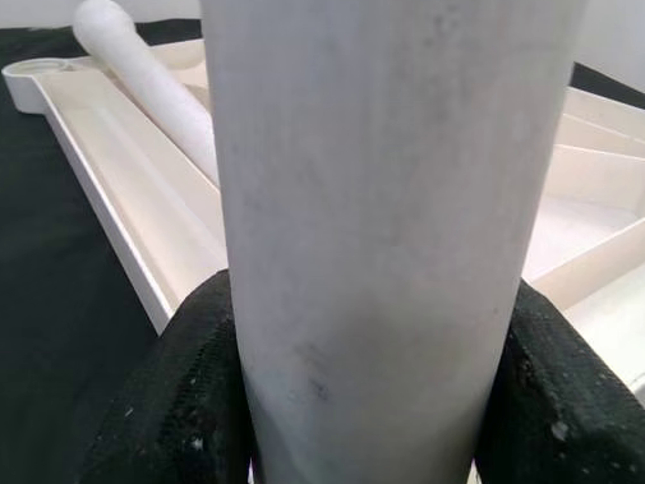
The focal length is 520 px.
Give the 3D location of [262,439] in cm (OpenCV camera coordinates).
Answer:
(-0.8, 2.7, 7.0)

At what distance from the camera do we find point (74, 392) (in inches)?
7.74

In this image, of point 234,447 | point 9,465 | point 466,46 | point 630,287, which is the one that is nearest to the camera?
point 466,46

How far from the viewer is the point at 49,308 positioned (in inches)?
9.01

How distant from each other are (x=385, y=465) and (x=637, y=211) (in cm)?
30.4

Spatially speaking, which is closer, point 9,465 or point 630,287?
point 9,465

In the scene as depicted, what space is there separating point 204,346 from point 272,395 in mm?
11

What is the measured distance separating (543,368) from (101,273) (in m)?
0.228

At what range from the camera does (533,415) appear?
0.203 ft

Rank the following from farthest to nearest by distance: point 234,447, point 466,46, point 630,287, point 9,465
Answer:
point 630,287, point 9,465, point 234,447, point 466,46

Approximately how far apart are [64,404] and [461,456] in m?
0.171

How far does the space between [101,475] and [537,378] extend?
5.1 centimetres

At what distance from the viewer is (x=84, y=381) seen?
20.1cm

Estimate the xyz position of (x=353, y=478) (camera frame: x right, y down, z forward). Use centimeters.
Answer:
(0.4, 2.9, 6.6)

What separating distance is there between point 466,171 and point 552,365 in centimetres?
2.8

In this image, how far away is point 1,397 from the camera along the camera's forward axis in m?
0.193

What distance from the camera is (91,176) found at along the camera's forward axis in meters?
0.252

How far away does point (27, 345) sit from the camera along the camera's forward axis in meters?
0.213

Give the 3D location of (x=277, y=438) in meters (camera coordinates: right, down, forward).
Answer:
(-0.006, 0.025, 0.067)

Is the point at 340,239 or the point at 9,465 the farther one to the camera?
the point at 9,465

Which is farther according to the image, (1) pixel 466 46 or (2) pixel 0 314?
(2) pixel 0 314

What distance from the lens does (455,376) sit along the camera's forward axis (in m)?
0.060

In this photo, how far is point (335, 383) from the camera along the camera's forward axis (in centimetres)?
5.9
